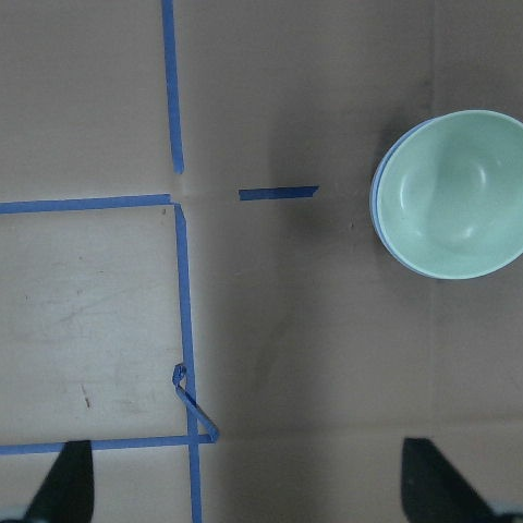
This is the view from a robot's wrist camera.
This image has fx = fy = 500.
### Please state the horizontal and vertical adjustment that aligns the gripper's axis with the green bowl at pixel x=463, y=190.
right 22.0 cm, up 9.2 cm

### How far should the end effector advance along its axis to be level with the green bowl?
31.3 cm

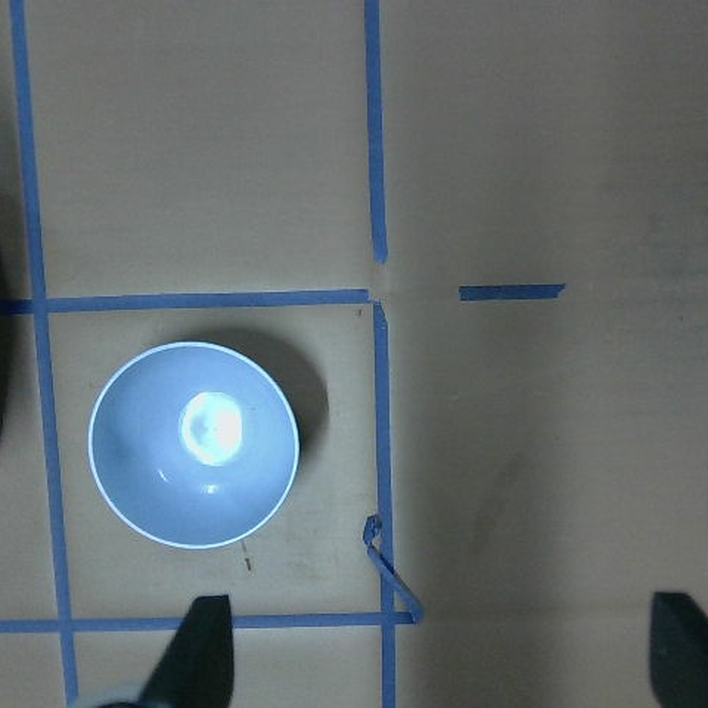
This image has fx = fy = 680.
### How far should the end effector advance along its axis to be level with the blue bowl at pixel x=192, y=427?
32.3 cm

